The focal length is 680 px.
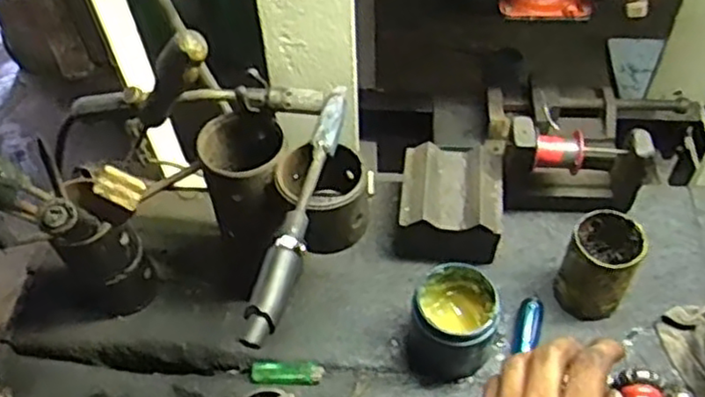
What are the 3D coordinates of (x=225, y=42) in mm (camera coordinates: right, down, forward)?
(-472, -580, 2539)

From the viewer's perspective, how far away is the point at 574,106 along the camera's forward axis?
47.01 inches

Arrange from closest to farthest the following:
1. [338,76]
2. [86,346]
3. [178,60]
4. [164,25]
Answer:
[178,60]
[164,25]
[86,346]
[338,76]

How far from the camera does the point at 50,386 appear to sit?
0.787 meters

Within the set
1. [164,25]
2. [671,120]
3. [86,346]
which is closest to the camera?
[164,25]

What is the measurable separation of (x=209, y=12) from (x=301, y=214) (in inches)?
80.62

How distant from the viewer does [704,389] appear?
28.93 inches

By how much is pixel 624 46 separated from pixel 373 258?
1197 millimetres

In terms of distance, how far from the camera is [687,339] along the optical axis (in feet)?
2.544

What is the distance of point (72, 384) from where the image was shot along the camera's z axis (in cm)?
78.9

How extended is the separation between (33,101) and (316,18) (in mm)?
2006

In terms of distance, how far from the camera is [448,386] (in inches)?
30.30

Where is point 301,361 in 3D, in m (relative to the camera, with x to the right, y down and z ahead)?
(-0.059, 0.190, 0.794)

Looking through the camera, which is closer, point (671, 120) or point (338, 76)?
point (338, 76)

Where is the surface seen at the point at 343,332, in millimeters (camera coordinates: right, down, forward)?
(-11, 157, 797)

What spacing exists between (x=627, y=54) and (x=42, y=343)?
1.511 metres

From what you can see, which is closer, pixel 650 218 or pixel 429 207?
pixel 429 207

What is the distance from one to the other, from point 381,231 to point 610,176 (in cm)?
29.7

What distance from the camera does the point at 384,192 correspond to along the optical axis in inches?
36.21

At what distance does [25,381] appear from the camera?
0.788 meters

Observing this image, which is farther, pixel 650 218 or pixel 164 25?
pixel 650 218

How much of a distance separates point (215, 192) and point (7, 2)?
2.131 m

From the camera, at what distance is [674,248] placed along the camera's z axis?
2.839 ft
